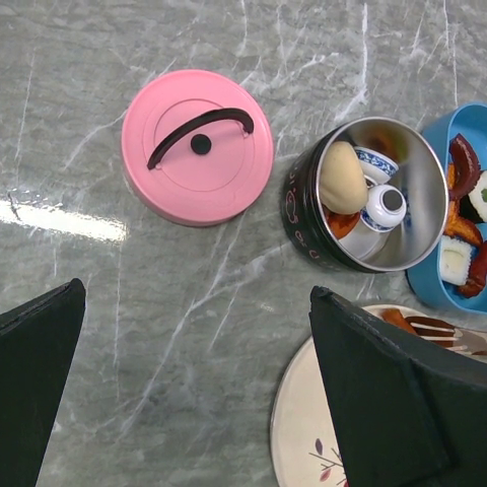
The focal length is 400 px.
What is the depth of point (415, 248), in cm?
31.3
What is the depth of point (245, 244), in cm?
33.1
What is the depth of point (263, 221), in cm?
33.7
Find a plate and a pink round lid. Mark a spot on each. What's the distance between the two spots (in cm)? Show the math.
Plate: pixel (306, 457), depth: about 32.1 cm
Pink round lid: pixel (196, 141), depth: about 30.8 cm
Gap in the image plane: about 26.8 cm
Depth gap = 32.1 - 30.8 = 1.3 cm
Distance = sqrt(gap in the image plane^2 + depth gap^2) = sqrt(26.8^2 + 1.3^2) = 26.8 cm
